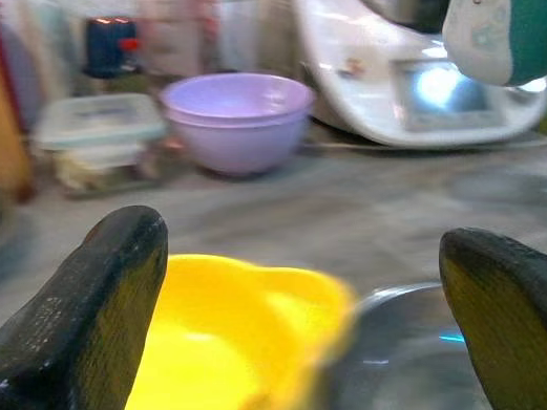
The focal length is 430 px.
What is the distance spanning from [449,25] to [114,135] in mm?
268

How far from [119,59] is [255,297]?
451 millimetres

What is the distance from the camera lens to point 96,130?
0.371 meters

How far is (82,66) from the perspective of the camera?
1.815 feet

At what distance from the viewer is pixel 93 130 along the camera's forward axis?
371 mm

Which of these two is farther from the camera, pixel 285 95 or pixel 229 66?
pixel 229 66

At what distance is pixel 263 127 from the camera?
0.372m

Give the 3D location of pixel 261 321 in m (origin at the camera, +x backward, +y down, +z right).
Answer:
(-0.192, 0.053, -0.005)

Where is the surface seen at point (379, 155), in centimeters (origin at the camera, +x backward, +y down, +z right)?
(-46.7, -5.4, 11.7)

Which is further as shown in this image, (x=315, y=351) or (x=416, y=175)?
(x=416, y=175)

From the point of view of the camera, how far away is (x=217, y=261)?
7.91 inches

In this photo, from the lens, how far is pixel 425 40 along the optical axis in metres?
0.483

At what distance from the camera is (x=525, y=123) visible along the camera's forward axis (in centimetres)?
47.2

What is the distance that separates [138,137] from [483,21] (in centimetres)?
27.2

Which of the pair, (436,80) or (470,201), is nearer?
(470,201)

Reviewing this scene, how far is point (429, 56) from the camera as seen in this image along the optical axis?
0.477 m

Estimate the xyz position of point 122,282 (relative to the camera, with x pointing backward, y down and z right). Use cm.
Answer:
(-7.1, 1.3, -2.5)

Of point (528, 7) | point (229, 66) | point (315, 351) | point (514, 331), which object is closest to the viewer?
point (514, 331)

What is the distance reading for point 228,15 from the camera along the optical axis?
0.566 m

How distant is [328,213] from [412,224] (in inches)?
2.66

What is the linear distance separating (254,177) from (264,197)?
45 millimetres

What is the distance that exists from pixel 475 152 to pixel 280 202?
0.813 ft

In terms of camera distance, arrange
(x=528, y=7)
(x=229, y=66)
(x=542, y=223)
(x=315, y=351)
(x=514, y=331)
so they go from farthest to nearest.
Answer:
1. (x=229, y=66)
2. (x=542, y=223)
3. (x=528, y=7)
4. (x=315, y=351)
5. (x=514, y=331)
